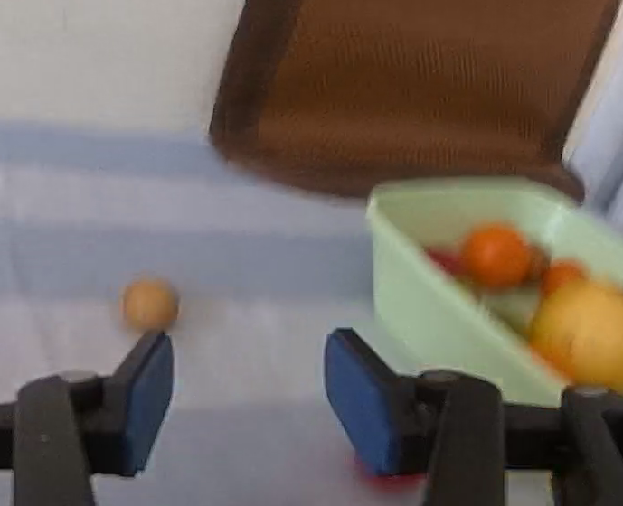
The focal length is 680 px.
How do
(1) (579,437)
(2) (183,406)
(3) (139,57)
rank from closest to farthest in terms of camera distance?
(1) (579,437) < (2) (183,406) < (3) (139,57)

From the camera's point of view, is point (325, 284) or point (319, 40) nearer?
point (325, 284)

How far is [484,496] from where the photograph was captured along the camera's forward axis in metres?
0.072

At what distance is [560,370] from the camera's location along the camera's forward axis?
0.956 ft

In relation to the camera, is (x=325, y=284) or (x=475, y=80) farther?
(x=475, y=80)

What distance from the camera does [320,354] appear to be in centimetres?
29.8

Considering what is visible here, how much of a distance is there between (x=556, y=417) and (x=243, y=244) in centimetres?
26.9

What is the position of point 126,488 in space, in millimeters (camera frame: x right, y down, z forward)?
(-59, 78, 204)

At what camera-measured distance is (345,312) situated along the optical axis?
1.086 feet

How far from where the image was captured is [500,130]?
605 millimetres

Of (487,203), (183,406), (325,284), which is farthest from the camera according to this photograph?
(487,203)

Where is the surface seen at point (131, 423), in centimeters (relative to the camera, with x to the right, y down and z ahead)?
(-2.8, 2.7, 10.0)

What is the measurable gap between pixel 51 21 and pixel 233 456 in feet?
0.963

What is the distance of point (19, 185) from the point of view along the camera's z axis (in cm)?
33.5

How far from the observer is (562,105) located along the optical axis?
2.073 ft

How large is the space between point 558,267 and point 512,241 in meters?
0.040

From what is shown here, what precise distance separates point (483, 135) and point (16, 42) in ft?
1.332

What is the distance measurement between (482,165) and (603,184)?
200mm

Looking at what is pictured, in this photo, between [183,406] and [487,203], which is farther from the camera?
[487,203]

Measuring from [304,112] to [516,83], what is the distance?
215mm

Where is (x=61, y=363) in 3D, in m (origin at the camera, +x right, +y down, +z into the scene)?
(-0.093, 0.043, 0.240)

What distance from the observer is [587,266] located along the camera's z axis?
0.390 m

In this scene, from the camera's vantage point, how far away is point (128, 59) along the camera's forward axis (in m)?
0.420
